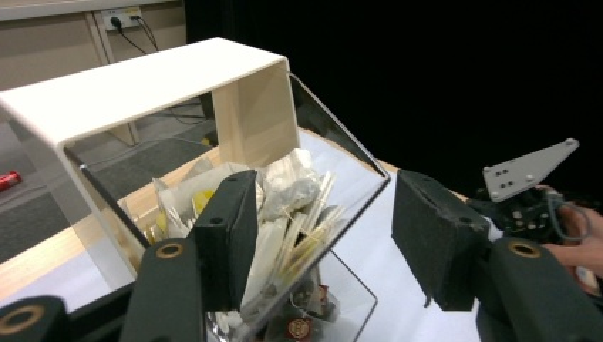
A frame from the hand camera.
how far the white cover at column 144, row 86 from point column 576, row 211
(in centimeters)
39.6

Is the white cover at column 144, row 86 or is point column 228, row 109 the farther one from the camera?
point column 228, row 109

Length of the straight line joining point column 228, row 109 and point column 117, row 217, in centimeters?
14.8

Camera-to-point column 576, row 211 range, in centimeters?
30.8

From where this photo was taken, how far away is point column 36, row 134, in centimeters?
11.9

